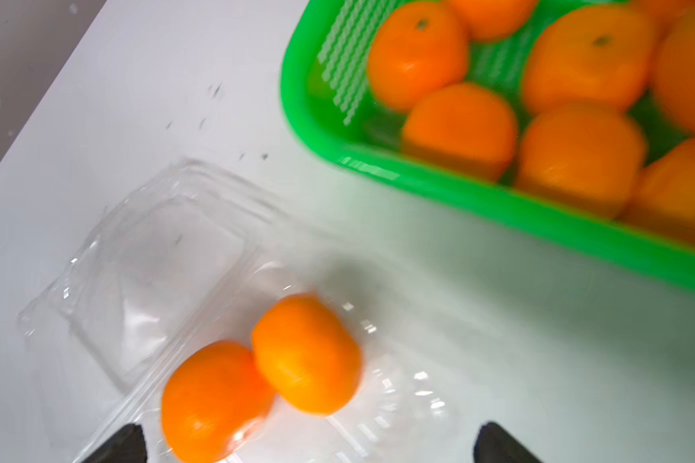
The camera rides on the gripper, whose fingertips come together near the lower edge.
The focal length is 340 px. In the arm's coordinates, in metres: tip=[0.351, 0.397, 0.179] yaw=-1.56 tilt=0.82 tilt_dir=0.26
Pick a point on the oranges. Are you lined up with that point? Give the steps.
Oranges: at (214, 402)
Spot straight below the gripper: (370, 397)
Gap right in the picture ≈ -0.086 m
Gap up in the picture ≈ 0.000 m
Picture right, in the arm's axes = (cos(yaw), sin(yaw)) = (cos(-1.56), sin(-1.56)) = (0.011, -1.000)
Picture up, in the arm's axes = (-sin(yaw), cos(yaw)) = (1.000, 0.011)
Move = gap right × picture right + gap up × picture up = -0.086 × (0.011, -1.000) + 0.000 × (1.000, 0.011) = (-0.001, 0.086) m
Goal = tip + move = (0.351, 0.397) + (-0.001, 0.086) = (0.350, 0.483) m
Distance to move = √((-0.001)² + 0.086²) = 0.086 m
Lined up (within 0.02 m)? 0.086 ≥ 0.02, so no
